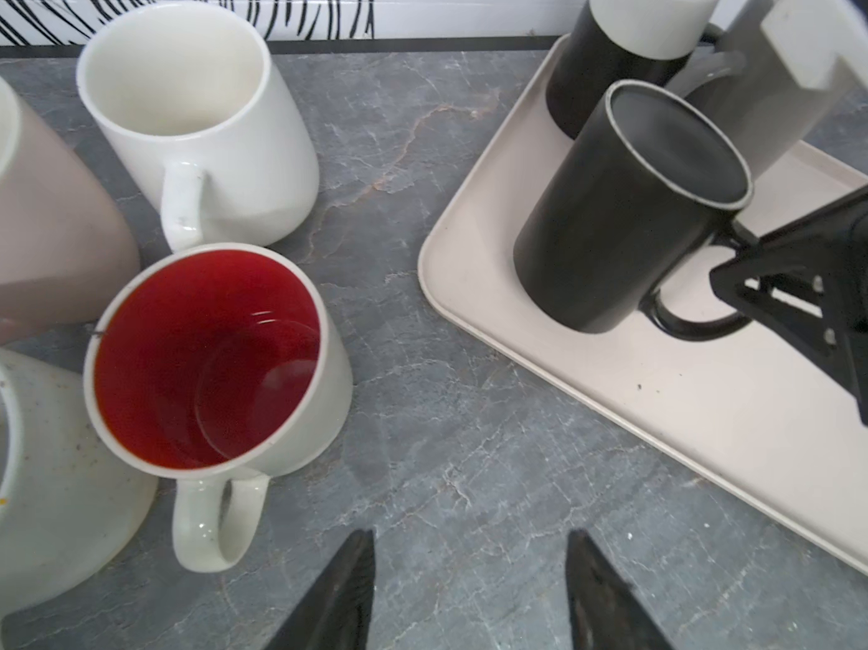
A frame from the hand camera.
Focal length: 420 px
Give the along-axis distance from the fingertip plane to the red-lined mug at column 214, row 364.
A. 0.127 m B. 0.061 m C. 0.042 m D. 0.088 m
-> A. 0.127 m
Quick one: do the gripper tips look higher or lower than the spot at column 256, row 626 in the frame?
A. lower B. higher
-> B. higher
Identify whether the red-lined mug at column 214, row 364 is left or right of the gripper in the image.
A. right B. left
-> B. left
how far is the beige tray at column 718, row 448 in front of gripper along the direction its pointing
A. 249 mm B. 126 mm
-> B. 126 mm
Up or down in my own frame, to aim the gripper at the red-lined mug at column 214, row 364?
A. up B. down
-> B. down
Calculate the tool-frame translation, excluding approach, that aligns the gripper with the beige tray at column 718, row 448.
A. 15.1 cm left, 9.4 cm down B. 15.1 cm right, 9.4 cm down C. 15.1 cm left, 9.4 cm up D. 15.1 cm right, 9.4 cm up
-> B. 15.1 cm right, 9.4 cm down
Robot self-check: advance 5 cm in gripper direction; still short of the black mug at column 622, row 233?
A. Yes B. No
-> A. Yes
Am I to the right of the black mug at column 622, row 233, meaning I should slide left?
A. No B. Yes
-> A. No
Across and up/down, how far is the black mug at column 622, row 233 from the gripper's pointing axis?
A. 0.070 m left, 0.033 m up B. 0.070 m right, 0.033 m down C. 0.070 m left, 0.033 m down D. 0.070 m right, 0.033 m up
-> D. 0.070 m right, 0.033 m up
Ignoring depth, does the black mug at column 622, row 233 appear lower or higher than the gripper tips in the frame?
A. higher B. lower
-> A. higher
